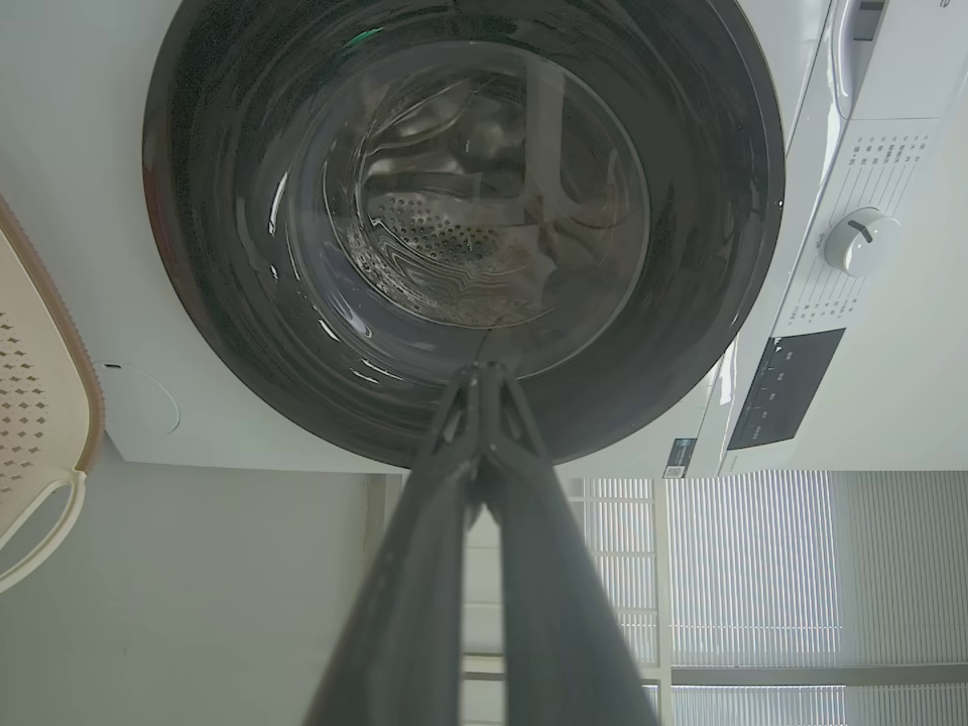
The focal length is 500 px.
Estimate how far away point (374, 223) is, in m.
0.476
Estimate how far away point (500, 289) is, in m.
0.507
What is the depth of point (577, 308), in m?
0.481
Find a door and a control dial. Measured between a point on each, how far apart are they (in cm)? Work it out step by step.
Door: at (707, 252), depth ~ 39.5 cm
Control dial: at (861, 242), depth ~ 41.7 cm
Difference in the image plane ~ 14.7 cm
Depth difference = 41.7 - 39.5 = 2.2 cm
Straight-line distance = sqrt(difference in the image plane**2 + depth difference**2) = sqrt(14.7**2 + 2.2**2) = 14.9 cm
